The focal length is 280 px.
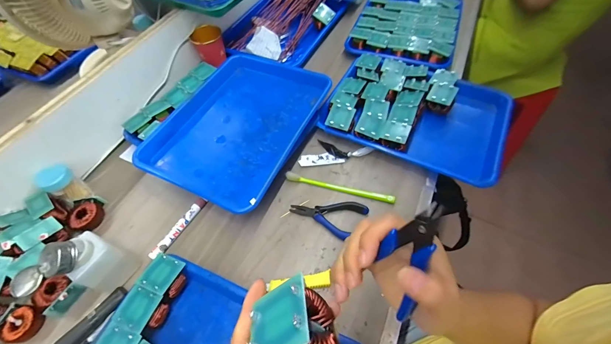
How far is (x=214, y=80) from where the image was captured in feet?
1.946

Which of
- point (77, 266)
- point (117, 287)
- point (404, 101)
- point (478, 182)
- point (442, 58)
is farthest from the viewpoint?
point (442, 58)

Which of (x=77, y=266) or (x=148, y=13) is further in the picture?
(x=148, y=13)

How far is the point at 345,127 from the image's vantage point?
1.657 ft

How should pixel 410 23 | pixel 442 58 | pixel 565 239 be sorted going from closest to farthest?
pixel 442 58, pixel 410 23, pixel 565 239

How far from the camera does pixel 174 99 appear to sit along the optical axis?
56.7 cm

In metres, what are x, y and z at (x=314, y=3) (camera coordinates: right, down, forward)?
(0.026, -0.471, 0.768)

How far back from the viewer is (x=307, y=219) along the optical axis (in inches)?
17.62

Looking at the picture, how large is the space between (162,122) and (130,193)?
0.144 metres

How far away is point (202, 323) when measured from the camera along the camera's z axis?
374mm

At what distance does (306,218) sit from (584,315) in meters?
0.326

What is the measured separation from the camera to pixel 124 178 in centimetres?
52.5

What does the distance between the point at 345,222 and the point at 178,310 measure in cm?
27.8

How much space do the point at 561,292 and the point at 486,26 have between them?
1241 millimetres

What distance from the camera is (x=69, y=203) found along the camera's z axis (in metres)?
0.476

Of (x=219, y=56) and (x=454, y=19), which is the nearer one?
(x=219, y=56)

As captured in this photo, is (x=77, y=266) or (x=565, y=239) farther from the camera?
(x=565, y=239)

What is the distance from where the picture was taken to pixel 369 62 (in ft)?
1.978

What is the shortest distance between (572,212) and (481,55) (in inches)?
29.51

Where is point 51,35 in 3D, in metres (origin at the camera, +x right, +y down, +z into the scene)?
(-0.495, -0.266, 0.537)

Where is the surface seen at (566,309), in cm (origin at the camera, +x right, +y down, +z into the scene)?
(25.8, 13.6, 27.2)

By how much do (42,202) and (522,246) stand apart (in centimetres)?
169.9

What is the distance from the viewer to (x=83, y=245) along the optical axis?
349 millimetres
